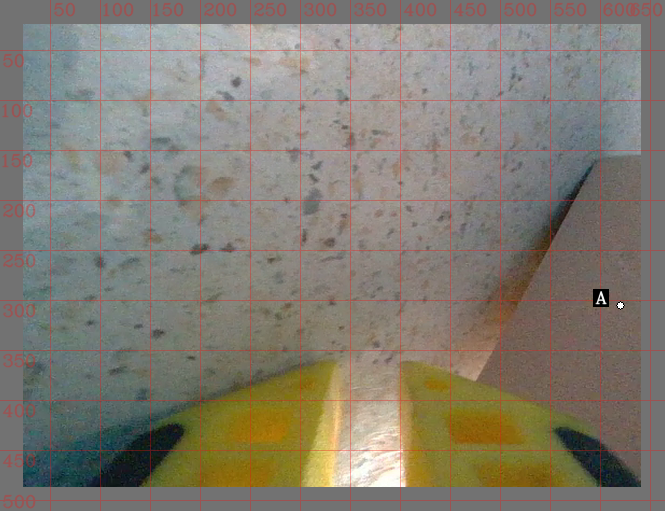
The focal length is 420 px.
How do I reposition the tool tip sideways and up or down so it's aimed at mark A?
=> right: 2.7 in, up: 0.1 in
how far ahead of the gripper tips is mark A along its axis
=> 1.0 in
